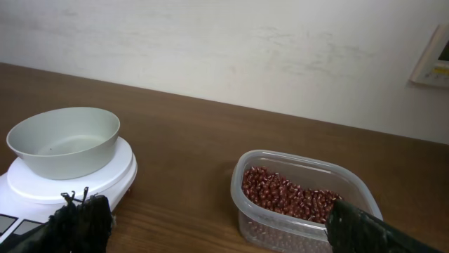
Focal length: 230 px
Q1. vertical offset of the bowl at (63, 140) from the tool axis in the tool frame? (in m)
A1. The gripper's vertical error to the bowl at (63, 140), expressed in its own frame, is 0.085 m down.

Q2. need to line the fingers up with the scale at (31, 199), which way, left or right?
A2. My answer: left.

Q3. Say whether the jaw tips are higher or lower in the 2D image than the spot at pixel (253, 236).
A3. In the 2D image, the jaw tips appear higher than the spot at pixel (253, 236).

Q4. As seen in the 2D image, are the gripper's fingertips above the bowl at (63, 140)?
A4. Nope.

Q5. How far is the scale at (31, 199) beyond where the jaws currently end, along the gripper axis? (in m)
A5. About 0.120 m, forward only.

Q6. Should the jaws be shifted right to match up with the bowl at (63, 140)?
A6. nope

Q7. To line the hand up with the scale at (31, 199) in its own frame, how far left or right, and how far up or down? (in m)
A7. Go 0.212 m to the left and 0.107 m down.

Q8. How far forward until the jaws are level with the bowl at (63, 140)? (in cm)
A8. That'd be 21.8 cm.

